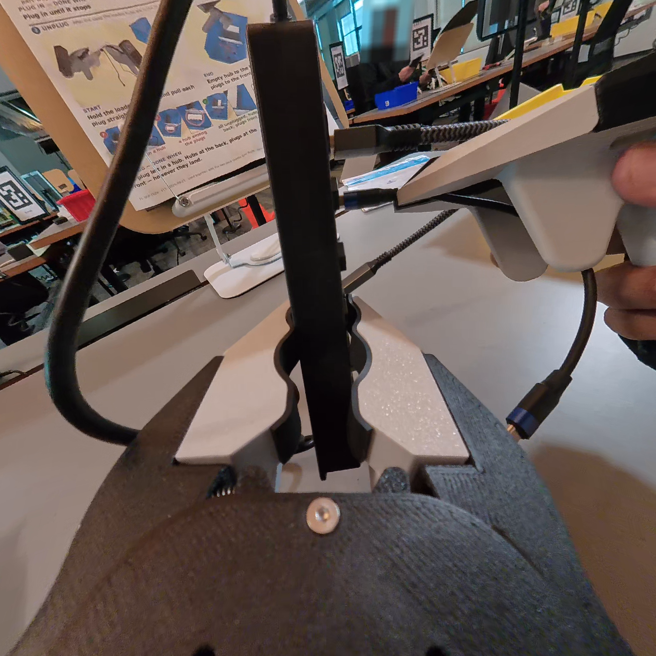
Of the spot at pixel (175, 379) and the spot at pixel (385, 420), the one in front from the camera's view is the spot at pixel (385, 420).
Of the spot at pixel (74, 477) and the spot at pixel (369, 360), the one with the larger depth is the spot at pixel (74, 477).
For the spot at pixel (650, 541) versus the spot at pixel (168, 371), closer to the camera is the spot at pixel (650, 541).
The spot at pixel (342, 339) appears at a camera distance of 0.108m.
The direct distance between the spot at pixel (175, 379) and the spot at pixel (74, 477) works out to 0.110m.
